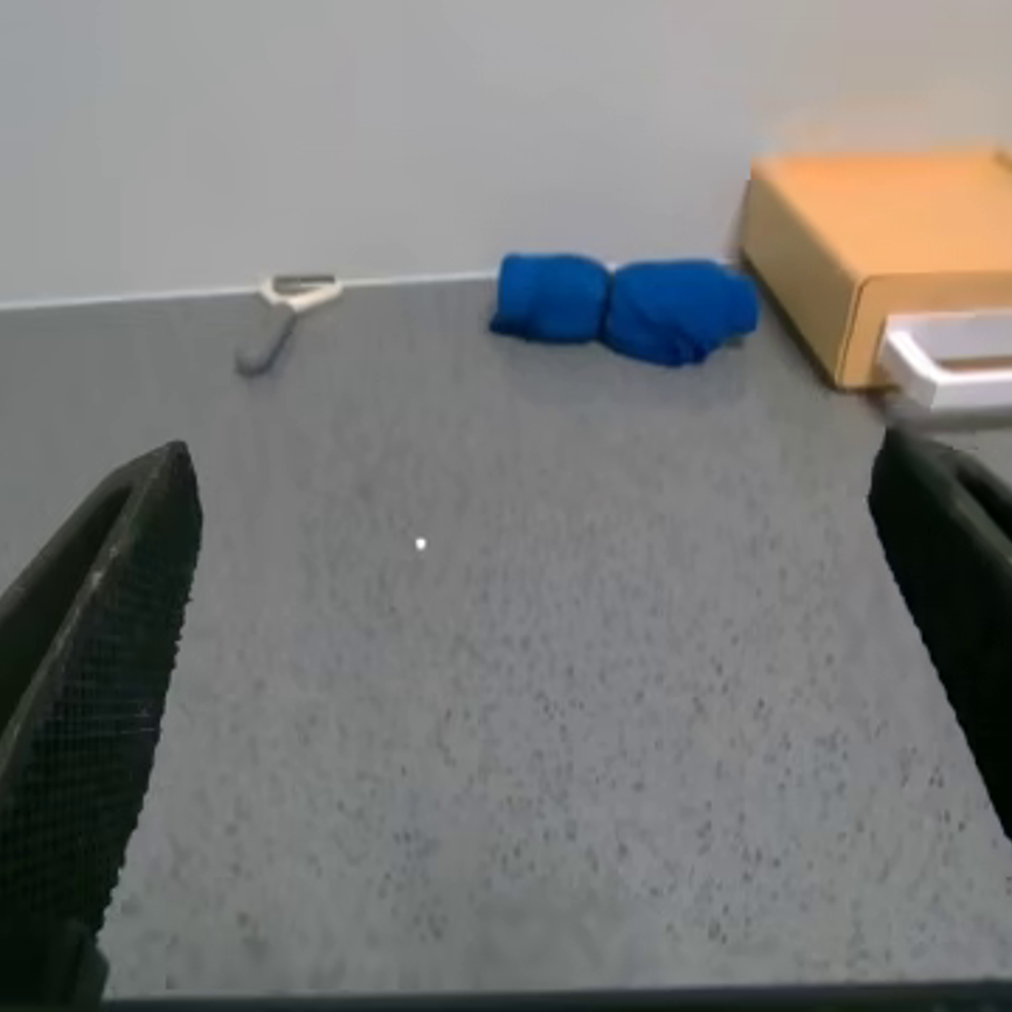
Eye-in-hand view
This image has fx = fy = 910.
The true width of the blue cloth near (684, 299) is 9.6 cm.
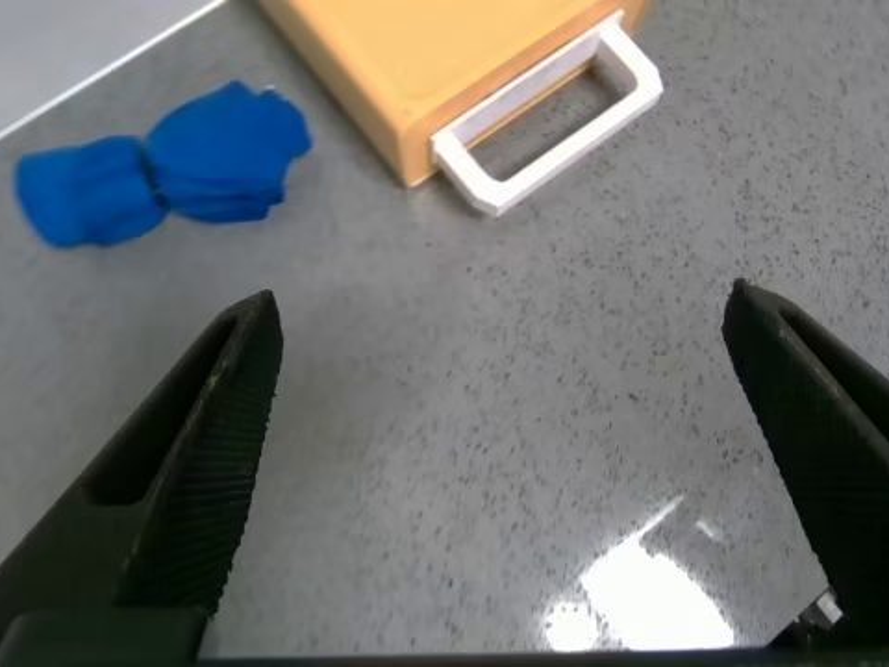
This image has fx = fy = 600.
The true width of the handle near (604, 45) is 6.1 cm.
